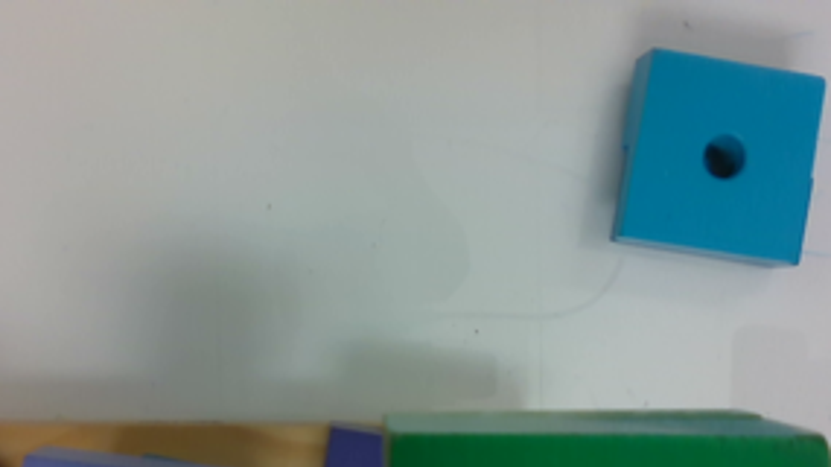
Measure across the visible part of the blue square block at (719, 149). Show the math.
Actual span ≈ 7.0 cm
Opposite edges: (703, 251), (734, 61)
Apparent span = √((734 − 703)² + (251 − 61)²) = 193 px
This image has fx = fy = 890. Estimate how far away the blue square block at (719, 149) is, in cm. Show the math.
Distance from the camera = focal length × actual span / apparent span = 890 × 7.0 / 193 = 32.3 cm
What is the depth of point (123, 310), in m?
0.351
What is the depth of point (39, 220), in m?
0.348
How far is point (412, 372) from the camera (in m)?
0.357
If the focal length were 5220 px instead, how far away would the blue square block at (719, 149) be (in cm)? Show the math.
Distance from the camera = focal length × actual span / apparent span = 5220 × 7.0 / 193 = 189.3 cm
